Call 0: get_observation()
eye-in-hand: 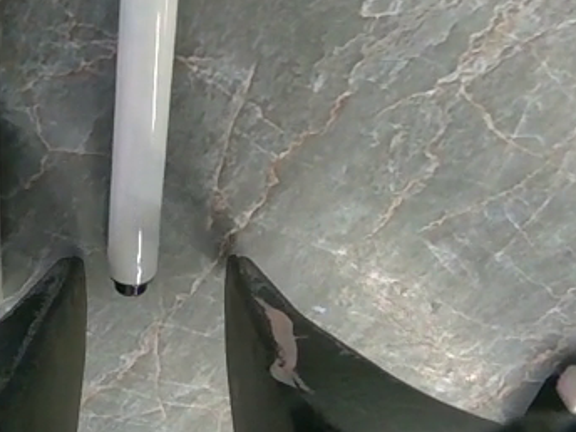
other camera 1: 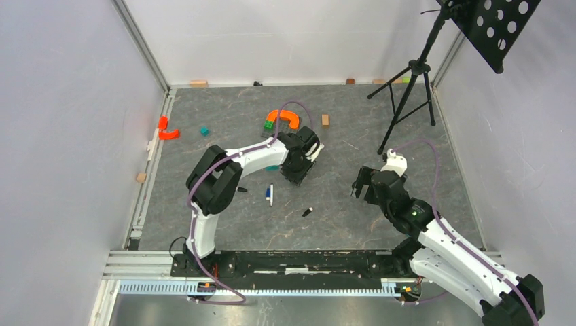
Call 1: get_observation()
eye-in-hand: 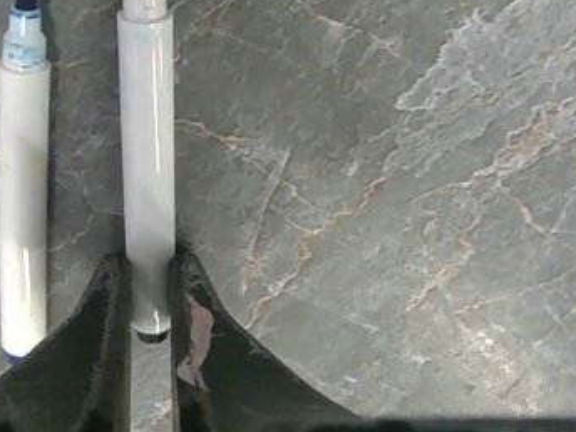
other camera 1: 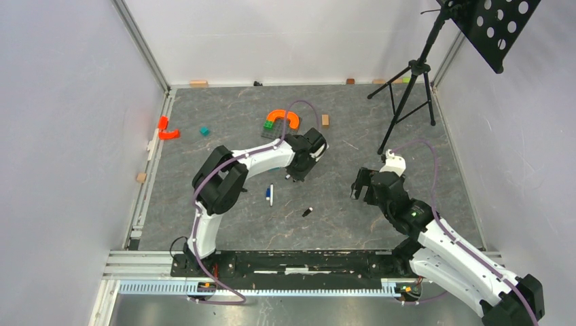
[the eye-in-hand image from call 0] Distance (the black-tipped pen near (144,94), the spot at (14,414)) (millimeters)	62
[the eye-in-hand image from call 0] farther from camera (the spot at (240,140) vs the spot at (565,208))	spot at (565,208)
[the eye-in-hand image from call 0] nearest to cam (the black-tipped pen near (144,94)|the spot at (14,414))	spot at (14,414)
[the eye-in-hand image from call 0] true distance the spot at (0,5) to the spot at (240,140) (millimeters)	49
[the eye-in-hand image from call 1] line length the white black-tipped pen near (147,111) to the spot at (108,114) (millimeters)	12
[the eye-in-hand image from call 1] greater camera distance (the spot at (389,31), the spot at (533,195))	spot at (533,195)
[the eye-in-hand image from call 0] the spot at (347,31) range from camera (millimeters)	126
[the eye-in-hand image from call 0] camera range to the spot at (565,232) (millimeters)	164
